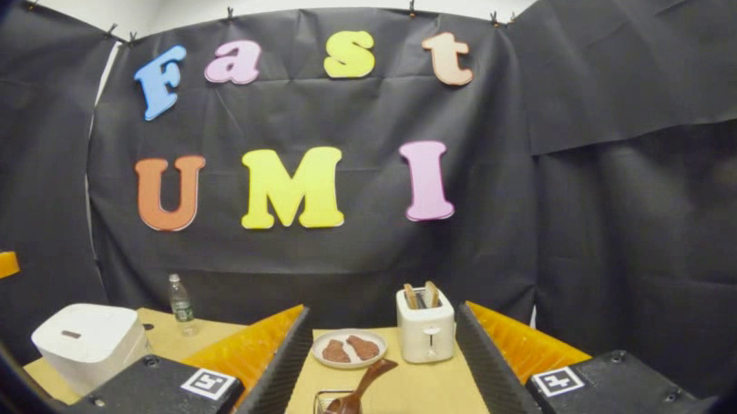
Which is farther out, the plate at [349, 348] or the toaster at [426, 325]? the plate
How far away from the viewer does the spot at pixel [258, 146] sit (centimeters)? 97.8 cm
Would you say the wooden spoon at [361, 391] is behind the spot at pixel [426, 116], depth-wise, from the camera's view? no
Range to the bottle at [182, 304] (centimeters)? 68.9 cm
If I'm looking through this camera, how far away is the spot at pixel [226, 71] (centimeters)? 92.0 cm
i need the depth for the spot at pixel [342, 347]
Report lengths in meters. 0.726 m
